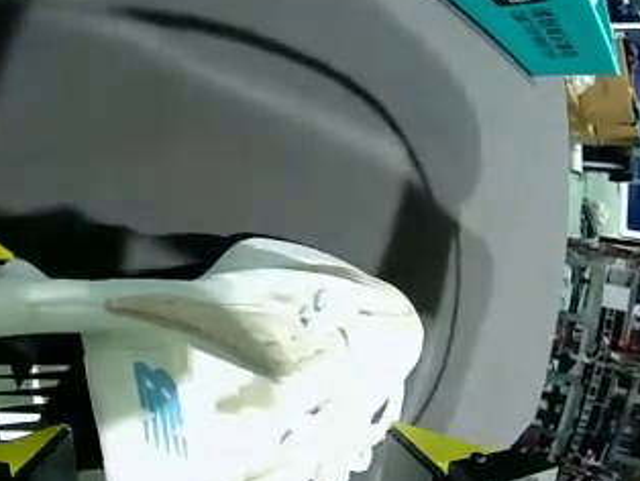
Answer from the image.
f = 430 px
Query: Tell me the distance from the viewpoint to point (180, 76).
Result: 0.188 m.
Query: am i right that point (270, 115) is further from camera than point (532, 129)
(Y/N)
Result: N.
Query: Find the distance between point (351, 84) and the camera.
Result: 0.272 m.
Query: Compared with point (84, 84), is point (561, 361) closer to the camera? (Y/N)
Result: N.
